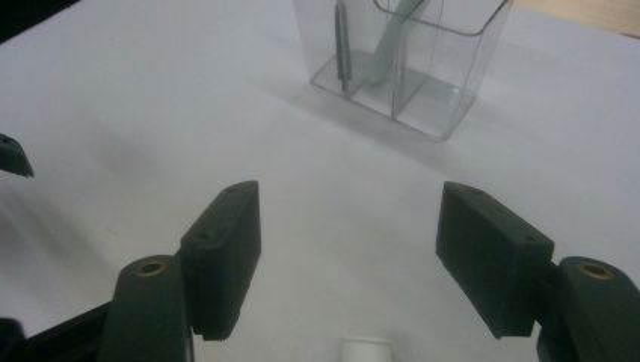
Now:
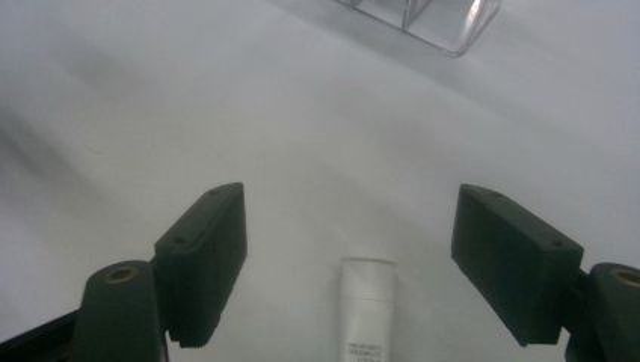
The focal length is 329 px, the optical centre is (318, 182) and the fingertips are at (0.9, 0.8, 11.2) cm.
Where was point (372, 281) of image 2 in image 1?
[371, 359]
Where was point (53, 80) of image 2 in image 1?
[83, 168]
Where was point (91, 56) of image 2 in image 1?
[118, 145]
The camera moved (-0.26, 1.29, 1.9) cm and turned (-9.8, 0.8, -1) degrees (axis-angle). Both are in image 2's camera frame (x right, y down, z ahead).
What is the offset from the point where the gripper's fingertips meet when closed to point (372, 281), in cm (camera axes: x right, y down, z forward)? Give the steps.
Match in image 1: (371, 359)
Lens distortion: small
With the camera's turn undone = (371, 359) rotated by (9.8, -0.8, 1) degrees = (360, 292)
Parallax in x = 360 - 372 = -12 px
Pixels from centre = 360 - 318 = 42 px
Depth = (focal length * move right - pixels from centre * move ahead) / parallax = (329 * (-0.26) - 42 * 1.9) / (-12) = (-85.54 - 79.8) / (-12) = -165.34 / (-12) = 13.8 cm
Right of the camera = (x - centre x) * depth / focal length = (372 - 318) * 13.8 / 329 = 2.3 cm
Down from the camera = (y - centre y) * depth / focal length = (281 - 182) * 13.8 / 329 = 4.2 cm
Offset = (right, down, depth) - fingertips = (2.3, 4.2, 13.8) - (0.9, 0.8, 11.2) = (1.4, 3.4, 2.6) cm
Between the fingers? no
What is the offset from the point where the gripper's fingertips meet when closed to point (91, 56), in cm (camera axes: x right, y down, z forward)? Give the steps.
Match in image 1: (118, 145)
Lens distortion: small
With the camera's turn undone = (118, 145) rotated by (9.8, -0.8, 1) degrees = (105, 82)
Parallax in y = 82 - 56 = 26 px
Pixels from centre = 82 - 182 = -100 px
Depth = (focal length * move down - pixels from centre * move ahead) / parallax = (329 * 1.29 - (-100) * 1.9) / 26 = (424.41 - (-190)) / 26 = 614.41 / 26 = 23.6 cm
Right of the camera: about -16.5 cm
Down from the camera: about -9.2 cm
Offset = (right, down, depth) - fingertips = (-16.5, -9.2, 23.6) - (0.9, 0.8, 11.2) = (-17.4, -10.0, 12.4) cm
Between the fingers? no
